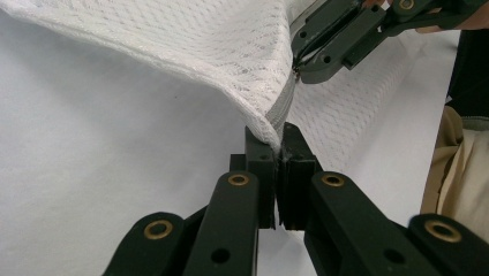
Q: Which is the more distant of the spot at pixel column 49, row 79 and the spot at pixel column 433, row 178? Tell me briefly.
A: The spot at pixel column 433, row 178, I'd say.
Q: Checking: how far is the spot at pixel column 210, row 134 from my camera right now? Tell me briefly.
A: It's about 137 millimeters away.
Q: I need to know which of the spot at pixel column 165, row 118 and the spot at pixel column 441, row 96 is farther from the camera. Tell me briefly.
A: The spot at pixel column 441, row 96 is deeper.
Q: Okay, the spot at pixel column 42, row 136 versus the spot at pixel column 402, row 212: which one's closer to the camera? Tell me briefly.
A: The spot at pixel column 42, row 136 sits closer.
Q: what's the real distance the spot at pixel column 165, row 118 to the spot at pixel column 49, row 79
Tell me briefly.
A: Best guess: 54 millimeters.
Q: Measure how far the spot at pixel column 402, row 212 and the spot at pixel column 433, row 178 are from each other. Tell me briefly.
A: Around 120 millimeters.
